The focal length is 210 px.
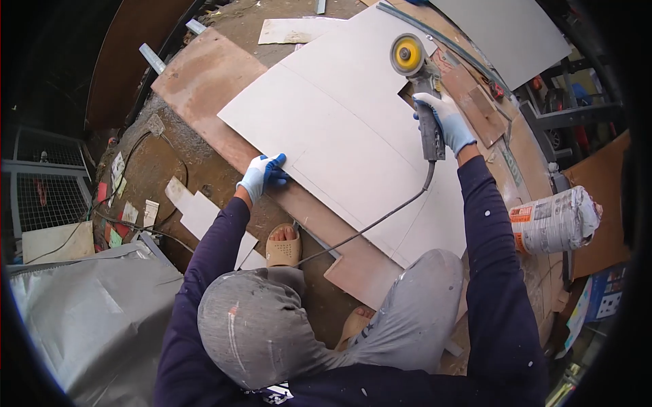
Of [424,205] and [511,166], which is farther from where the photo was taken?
[511,166]

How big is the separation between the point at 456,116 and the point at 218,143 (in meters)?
0.63

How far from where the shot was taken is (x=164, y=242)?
2.202 ft

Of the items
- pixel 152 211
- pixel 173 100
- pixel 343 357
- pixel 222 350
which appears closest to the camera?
pixel 222 350

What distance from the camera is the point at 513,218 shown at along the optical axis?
0.65 meters

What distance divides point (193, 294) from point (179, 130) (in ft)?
2.27

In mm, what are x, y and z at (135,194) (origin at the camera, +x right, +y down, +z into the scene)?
(-810, -15, 657)

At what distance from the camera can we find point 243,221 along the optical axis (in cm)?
42.7

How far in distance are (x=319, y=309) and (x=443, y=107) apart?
0.73m

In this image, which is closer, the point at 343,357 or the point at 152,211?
the point at 343,357

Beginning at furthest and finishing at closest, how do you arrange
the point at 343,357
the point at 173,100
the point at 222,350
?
the point at 173,100, the point at 343,357, the point at 222,350

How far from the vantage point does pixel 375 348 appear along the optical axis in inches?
13.45

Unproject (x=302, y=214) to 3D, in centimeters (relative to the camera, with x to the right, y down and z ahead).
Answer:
(-4.5, 4.7, 57.9)

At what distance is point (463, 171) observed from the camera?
324mm

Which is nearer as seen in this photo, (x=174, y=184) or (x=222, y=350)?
(x=222, y=350)

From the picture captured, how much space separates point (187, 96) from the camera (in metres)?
0.57

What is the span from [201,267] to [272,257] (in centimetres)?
35.4

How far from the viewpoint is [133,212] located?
663 millimetres

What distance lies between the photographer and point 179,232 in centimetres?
66.6

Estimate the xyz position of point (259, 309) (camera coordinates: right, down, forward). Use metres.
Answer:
(-0.059, 0.112, 0.182)

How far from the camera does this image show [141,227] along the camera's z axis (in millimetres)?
653

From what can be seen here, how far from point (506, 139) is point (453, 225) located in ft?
2.04

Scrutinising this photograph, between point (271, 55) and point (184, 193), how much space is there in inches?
25.49
